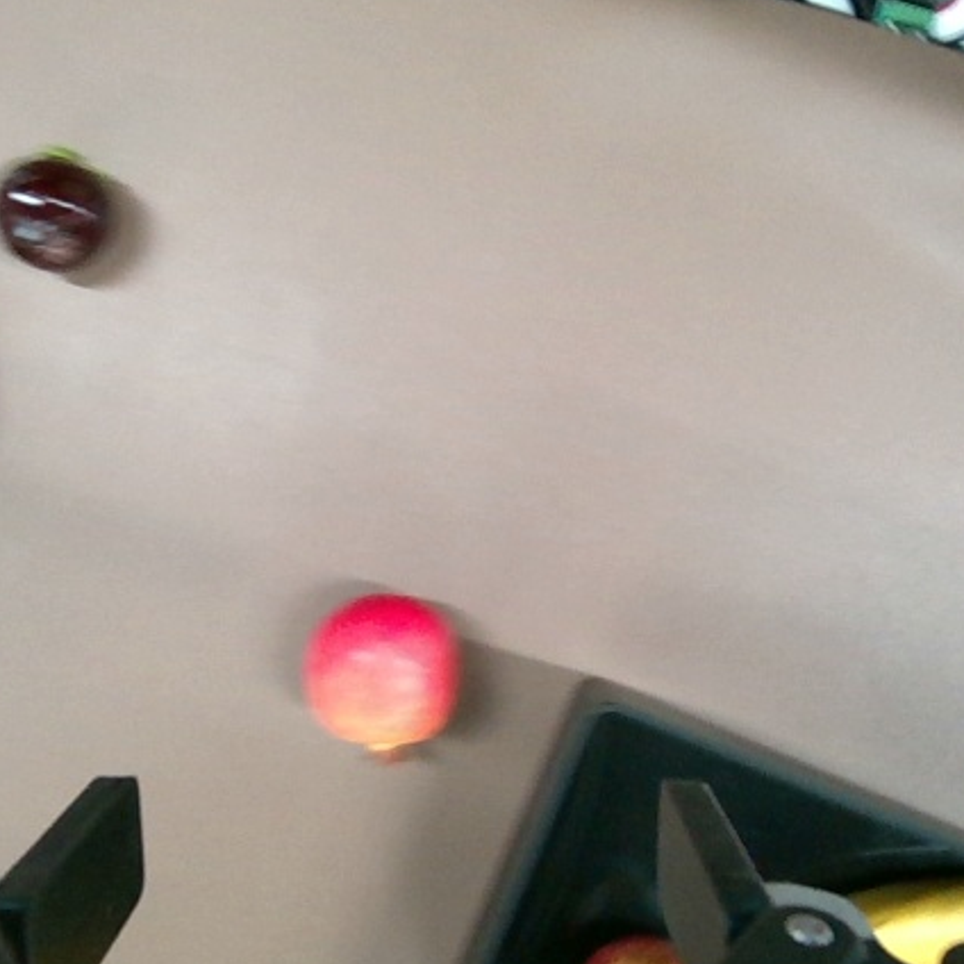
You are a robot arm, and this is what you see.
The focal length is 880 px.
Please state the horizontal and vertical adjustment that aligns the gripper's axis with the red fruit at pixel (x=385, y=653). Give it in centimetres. 2.4 to the left and 3.7 down
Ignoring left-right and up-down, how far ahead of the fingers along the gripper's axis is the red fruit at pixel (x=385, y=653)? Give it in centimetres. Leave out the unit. 25.8
